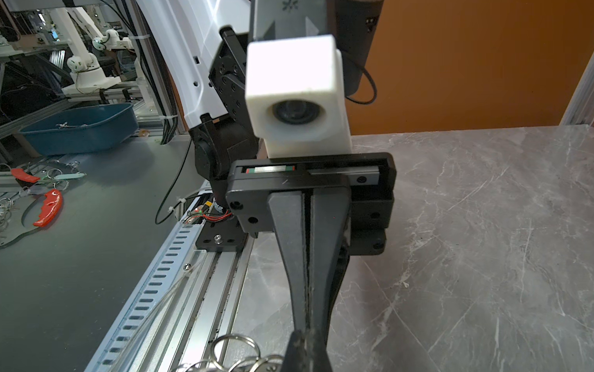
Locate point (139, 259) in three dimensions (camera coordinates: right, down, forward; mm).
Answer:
(-221, 96, 377)

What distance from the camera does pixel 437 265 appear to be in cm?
32.2

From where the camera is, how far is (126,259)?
1.242 feet

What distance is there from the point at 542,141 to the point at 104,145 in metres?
0.985

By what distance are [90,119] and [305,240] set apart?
87.3cm

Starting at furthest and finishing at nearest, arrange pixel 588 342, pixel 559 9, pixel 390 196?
pixel 559 9
pixel 588 342
pixel 390 196

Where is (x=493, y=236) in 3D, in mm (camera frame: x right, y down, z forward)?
(269, 64, 350)

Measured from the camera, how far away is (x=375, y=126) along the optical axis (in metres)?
0.677

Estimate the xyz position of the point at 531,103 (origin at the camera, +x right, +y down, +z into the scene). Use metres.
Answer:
(0.568, -0.186, 0.622)

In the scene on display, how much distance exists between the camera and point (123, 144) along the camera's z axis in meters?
0.691

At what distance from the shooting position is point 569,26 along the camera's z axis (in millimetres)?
539

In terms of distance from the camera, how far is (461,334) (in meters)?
0.255

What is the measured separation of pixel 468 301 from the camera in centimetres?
28.1

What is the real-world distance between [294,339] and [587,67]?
2.854 feet

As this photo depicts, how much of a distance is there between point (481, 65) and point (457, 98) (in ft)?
0.249

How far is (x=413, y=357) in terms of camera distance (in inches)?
9.58

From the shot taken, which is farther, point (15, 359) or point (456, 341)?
point (15, 359)

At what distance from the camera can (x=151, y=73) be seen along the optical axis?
640 millimetres

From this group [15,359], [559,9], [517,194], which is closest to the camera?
[15,359]

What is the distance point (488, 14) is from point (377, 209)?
614mm

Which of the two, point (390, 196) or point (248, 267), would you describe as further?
point (248, 267)

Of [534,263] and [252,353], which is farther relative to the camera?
[534,263]

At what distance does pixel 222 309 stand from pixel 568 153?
667 millimetres
